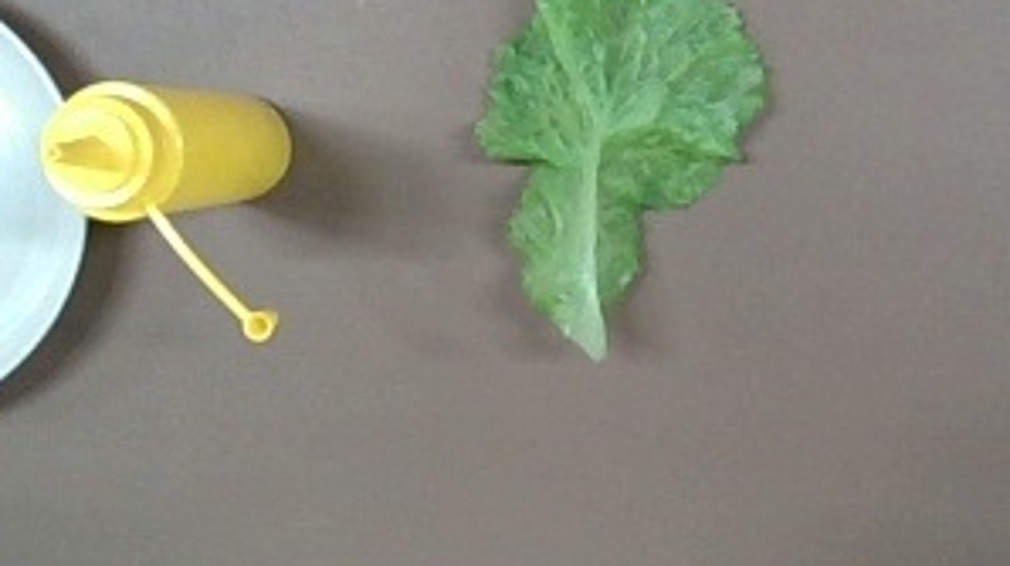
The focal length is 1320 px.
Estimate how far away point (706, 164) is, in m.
0.578
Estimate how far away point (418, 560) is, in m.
0.597
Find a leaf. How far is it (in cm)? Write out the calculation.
Position in the image: (632, 83)
Edge pixels: (497, 66), (692, 201)
Apparent size = √((692 − 497)² + (201 − 66)²) = 237 px
Actual size ≈ 10.4 cm
Depth = focal length × actual size / apparent size = 1320 × 10.4 / 237 = 57.9 cm
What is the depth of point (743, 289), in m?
0.590
